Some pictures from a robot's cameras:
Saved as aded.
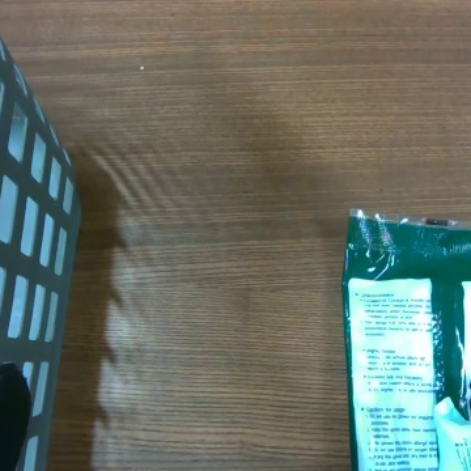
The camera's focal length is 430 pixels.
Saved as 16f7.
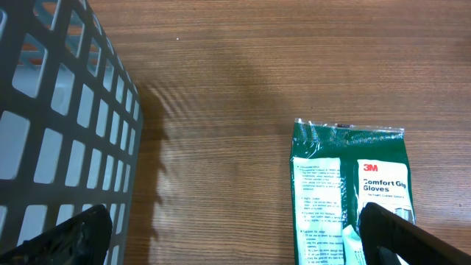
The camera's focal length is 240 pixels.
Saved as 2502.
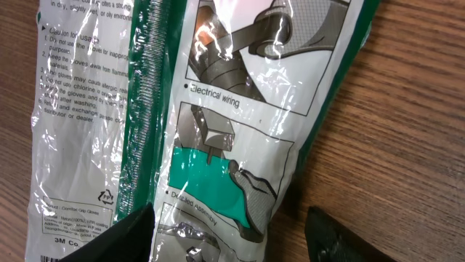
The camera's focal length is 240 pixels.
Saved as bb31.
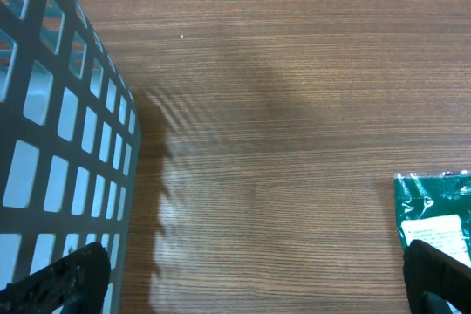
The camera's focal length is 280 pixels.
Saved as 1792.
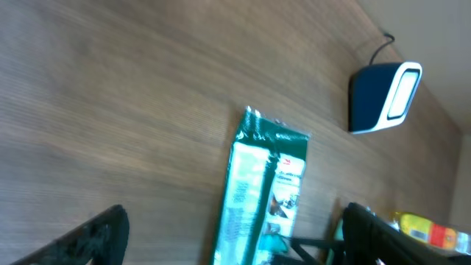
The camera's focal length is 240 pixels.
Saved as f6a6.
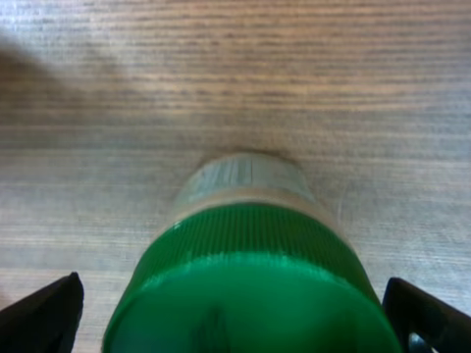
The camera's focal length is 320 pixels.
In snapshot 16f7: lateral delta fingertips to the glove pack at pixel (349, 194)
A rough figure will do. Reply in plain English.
Roughly 12 cm right for the glove pack at pixel (349, 194).
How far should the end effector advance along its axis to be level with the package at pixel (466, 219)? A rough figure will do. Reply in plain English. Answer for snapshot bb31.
It's 14 cm.
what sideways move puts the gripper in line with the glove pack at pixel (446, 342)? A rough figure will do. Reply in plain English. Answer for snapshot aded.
12 cm right, roughly.
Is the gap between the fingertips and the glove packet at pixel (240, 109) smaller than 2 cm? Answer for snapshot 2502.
No
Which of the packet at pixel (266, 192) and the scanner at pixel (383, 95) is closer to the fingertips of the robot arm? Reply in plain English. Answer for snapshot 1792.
The answer is the packet.
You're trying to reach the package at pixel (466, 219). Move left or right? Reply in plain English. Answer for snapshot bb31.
Easy: right.
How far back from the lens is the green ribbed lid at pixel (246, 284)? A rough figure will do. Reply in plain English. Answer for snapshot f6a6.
It's 6 cm away.
